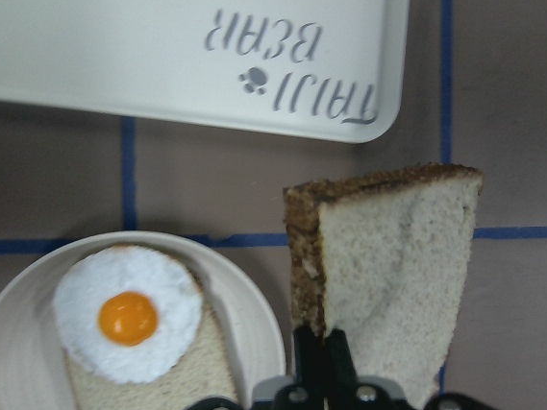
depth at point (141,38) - 0.309 metres
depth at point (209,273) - 0.322 metres
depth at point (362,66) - 0.338 metres
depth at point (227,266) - 0.304 metres
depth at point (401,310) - 0.178 metres
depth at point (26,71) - 0.297 metres
